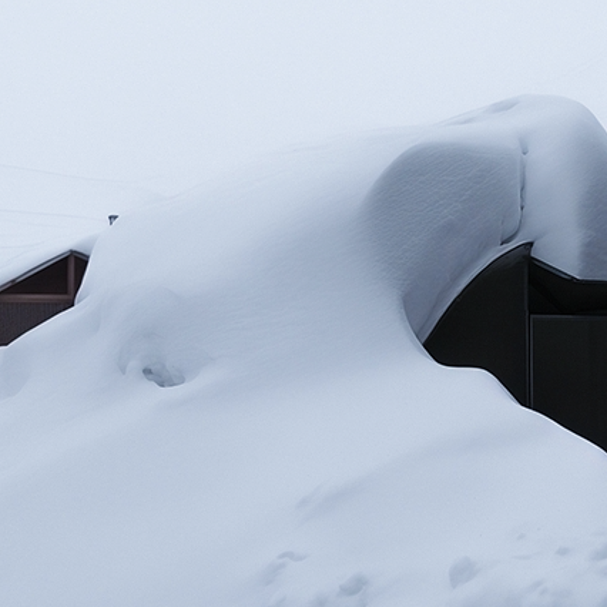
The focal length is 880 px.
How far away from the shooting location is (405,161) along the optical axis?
6190 millimetres

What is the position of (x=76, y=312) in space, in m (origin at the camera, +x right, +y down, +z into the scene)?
(-1.87, 0.08, 7.42)

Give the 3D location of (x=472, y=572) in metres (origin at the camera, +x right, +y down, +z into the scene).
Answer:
(0.66, 1.04, 3.32)

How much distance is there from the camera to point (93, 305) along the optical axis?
7.22 meters

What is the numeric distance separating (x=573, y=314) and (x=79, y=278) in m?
14.3

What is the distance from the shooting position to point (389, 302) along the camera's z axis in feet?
18.2

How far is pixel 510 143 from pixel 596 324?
1.58 m

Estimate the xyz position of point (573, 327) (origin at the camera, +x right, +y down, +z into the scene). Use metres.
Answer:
(2.14, 0.18, 6.93)

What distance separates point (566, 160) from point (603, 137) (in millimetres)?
513

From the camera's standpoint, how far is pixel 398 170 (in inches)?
242

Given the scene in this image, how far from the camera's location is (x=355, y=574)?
11.7 feet

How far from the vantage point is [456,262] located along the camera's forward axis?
5991 mm

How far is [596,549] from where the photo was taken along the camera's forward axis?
325 cm

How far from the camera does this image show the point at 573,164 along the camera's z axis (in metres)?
6.38

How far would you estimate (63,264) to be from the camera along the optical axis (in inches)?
772
